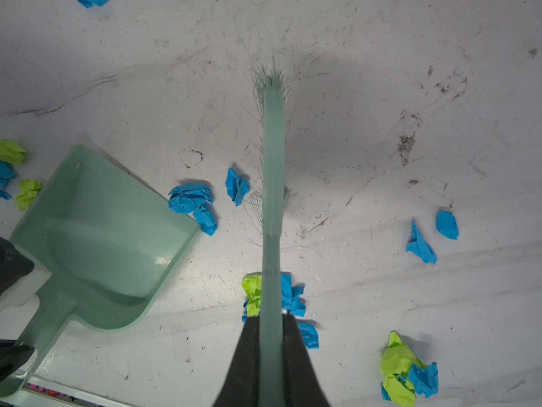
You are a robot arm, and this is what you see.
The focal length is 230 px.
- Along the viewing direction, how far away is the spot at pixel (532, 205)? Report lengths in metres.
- Estimated at 0.227 m.
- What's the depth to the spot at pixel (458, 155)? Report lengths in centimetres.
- Maybe 22.5 cm.
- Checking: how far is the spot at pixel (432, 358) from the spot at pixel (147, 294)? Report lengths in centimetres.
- Around 30.4 cm.
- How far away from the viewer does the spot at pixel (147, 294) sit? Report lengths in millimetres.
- It's roughly 245 mm from the lens.
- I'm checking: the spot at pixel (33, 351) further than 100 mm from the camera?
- Yes.
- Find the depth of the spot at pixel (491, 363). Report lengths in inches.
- Its depth is about 9.5 in.
